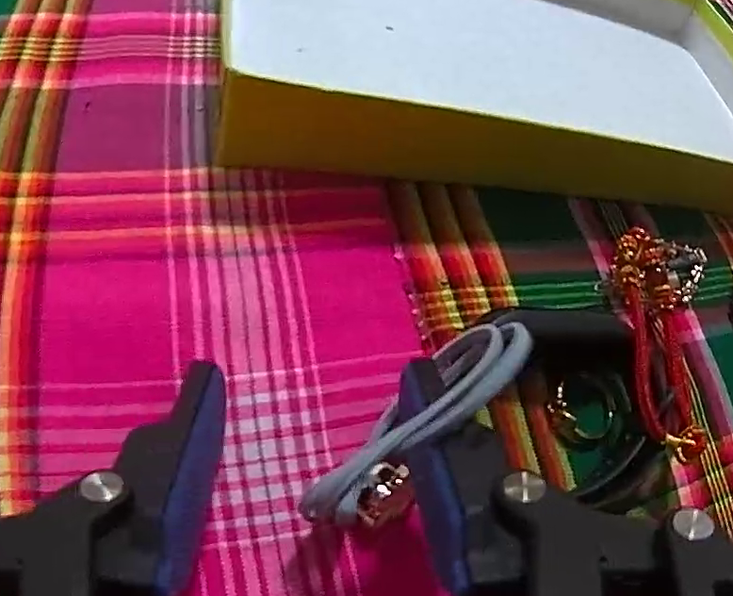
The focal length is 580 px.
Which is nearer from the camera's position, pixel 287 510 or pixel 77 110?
pixel 287 510

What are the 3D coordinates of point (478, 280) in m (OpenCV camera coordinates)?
(0.032, -0.005, 0.164)

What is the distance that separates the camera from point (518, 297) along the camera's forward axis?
166mm

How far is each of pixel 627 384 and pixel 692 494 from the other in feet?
0.140

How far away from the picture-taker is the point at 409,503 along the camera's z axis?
0.126 metres

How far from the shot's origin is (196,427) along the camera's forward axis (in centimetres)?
9.5

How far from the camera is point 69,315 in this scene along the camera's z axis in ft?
0.408

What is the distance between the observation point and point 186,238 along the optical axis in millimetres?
144

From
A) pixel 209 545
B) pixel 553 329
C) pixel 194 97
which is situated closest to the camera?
pixel 209 545

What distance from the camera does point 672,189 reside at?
0.196m

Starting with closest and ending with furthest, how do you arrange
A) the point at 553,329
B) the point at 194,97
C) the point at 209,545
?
the point at 209,545 → the point at 553,329 → the point at 194,97

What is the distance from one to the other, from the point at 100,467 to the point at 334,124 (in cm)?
10.3

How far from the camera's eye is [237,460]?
4.79 inches

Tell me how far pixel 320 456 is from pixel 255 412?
0.018 meters

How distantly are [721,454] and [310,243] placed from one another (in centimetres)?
14.8

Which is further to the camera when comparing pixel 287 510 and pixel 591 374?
pixel 591 374

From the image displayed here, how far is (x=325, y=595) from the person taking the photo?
0.113 metres

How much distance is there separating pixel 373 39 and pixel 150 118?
94 mm

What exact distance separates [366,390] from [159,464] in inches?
2.47

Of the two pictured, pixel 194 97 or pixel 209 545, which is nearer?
pixel 209 545

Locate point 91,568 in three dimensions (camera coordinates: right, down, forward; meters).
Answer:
(-0.034, 0.036, 0.063)

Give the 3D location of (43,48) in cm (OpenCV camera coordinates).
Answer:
(-10.9, -8.3, 16.1)

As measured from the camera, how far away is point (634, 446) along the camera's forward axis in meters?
0.134
